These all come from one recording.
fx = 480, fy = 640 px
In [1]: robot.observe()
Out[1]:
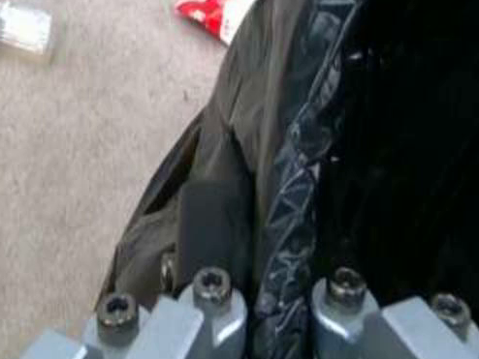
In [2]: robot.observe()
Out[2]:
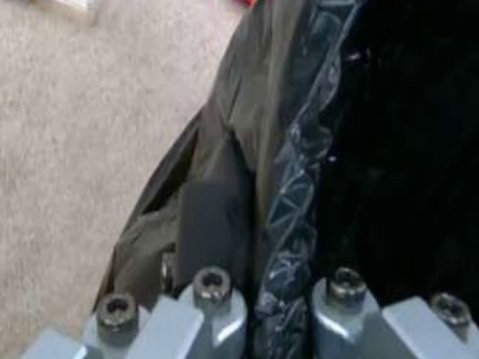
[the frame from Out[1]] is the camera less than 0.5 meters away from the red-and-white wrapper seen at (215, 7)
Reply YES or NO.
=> NO
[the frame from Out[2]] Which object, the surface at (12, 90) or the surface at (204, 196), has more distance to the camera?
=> the surface at (12, 90)
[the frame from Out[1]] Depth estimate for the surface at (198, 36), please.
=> 0.787 meters
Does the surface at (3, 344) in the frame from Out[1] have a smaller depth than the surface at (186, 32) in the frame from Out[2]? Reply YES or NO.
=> YES
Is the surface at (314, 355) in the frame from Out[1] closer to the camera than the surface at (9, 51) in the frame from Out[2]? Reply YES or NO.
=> YES
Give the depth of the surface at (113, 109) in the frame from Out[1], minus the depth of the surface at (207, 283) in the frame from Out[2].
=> 0.527 meters
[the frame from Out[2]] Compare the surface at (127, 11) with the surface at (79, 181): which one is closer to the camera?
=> the surface at (79, 181)
